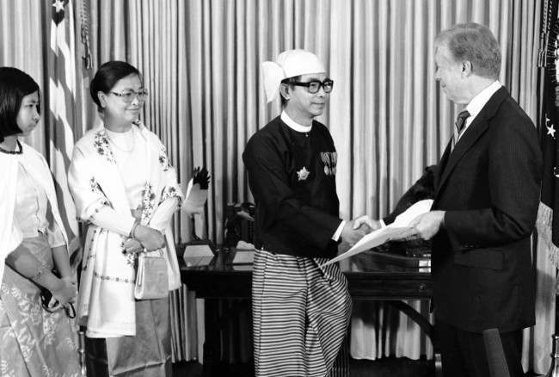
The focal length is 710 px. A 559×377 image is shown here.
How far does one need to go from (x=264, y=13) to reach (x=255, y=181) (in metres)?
1.41

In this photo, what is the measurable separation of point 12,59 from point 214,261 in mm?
1378

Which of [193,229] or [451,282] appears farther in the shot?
[193,229]

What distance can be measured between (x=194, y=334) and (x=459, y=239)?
90.3 inches

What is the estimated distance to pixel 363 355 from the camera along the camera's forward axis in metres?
3.88

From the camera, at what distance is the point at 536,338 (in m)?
3.73

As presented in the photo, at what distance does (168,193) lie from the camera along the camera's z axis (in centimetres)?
292

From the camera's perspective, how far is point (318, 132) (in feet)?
9.28

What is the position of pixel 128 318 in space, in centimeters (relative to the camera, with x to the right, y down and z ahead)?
(-59, 51, 277)

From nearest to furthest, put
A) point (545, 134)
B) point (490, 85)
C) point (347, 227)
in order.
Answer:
point (490, 85)
point (347, 227)
point (545, 134)

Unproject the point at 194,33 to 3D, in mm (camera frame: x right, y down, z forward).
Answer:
(-448, -816, 3744)

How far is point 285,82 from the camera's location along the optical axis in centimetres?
273

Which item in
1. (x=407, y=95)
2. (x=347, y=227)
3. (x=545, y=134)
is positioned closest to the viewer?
(x=347, y=227)

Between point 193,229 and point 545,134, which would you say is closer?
point 545,134

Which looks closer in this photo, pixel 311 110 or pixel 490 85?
pixel 490 85

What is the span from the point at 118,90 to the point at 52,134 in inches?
22.4

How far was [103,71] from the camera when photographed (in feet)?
9.12

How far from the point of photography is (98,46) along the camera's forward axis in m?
3.76

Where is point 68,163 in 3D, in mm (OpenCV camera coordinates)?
(-921, -111, 3092)

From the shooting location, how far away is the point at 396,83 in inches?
148

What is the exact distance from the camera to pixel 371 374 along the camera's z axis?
3.69 meters

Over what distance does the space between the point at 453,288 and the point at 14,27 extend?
2.50 meters

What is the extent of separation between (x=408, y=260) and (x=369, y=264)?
181 mm
